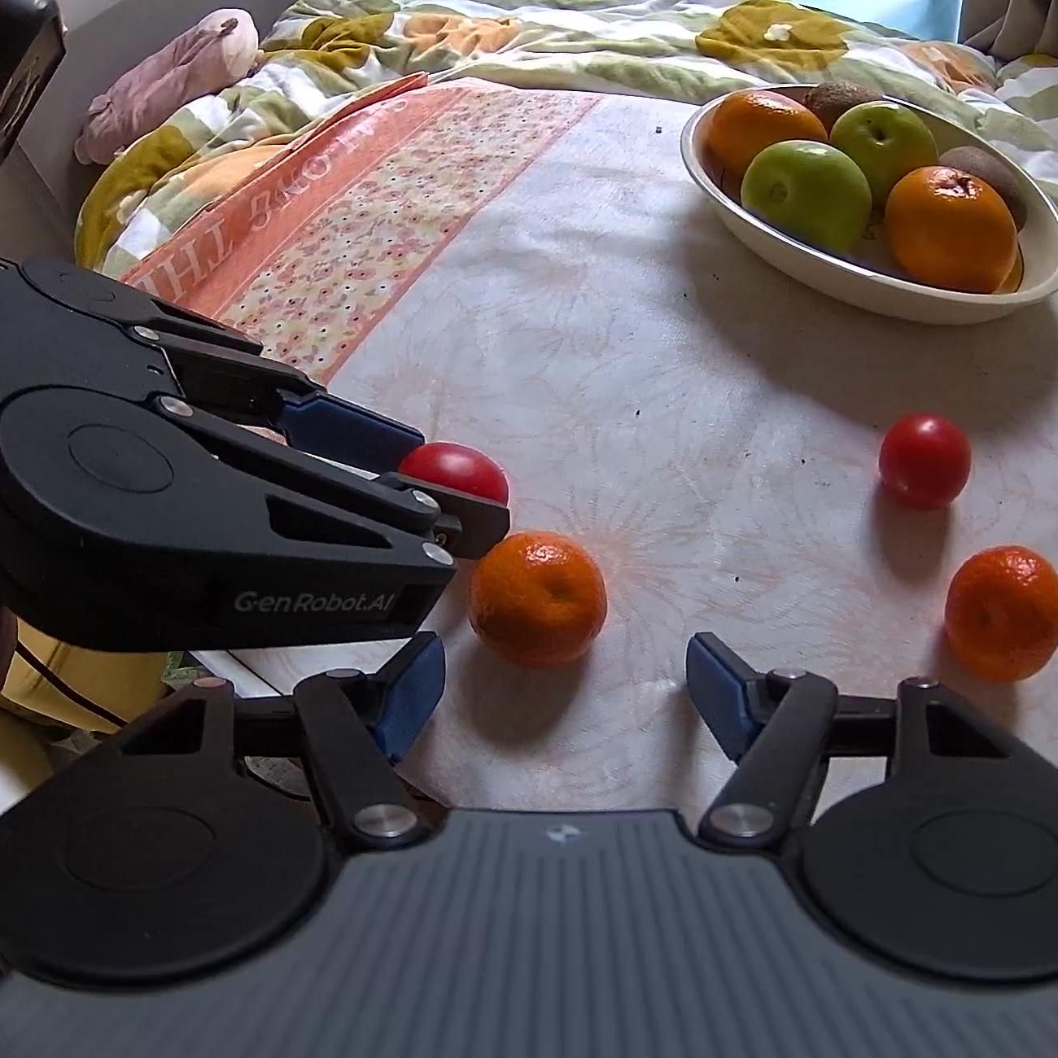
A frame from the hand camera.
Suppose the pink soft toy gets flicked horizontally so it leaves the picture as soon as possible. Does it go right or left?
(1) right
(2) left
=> (2) left
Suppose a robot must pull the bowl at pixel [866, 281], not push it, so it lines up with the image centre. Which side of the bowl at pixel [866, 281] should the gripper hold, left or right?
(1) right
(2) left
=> (2) left
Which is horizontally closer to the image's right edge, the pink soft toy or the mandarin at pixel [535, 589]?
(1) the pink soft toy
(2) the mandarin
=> (2) the mandarin
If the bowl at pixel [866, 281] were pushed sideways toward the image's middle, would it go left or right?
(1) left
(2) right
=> (1) left
